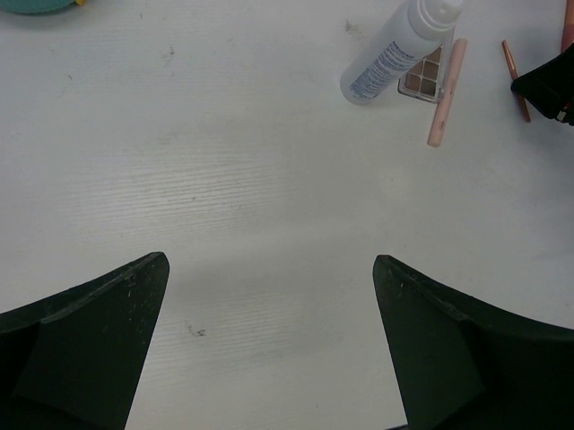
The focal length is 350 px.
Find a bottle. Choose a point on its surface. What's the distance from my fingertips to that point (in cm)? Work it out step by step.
Where the fingertips would meet: pixel (270, 260), depth ≈ 14.9 cm
Bottle: pixel (415, 30), depth ≈ 25.1 cm
Forward = object depth - fingertip depth = 25.1 - 14.9 = 10.2 cm
Right of the fingertips ≈ 10.1 cm
Down from the fingertips ≈ -15.4 cm
Straight-line distance = √(forward² + right² + down²) = √(10.2² + 10.1² + (-15.4)²) = 21.1 cm
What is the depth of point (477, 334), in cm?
7.1
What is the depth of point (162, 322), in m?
0.332
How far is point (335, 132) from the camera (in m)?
0.372
